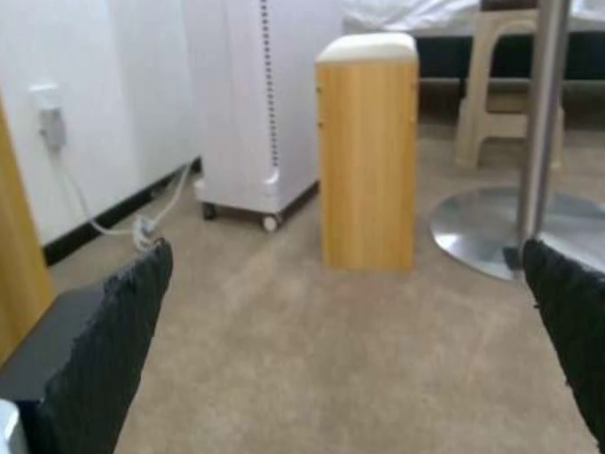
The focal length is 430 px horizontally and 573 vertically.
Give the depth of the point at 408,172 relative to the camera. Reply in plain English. About 99.9cm from the camera.
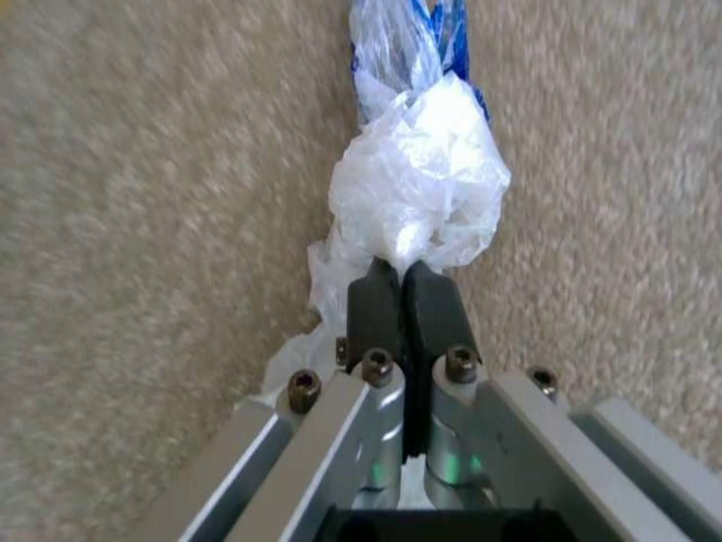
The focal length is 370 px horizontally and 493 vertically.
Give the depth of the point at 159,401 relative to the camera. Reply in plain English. About 17.5cm from the camera.
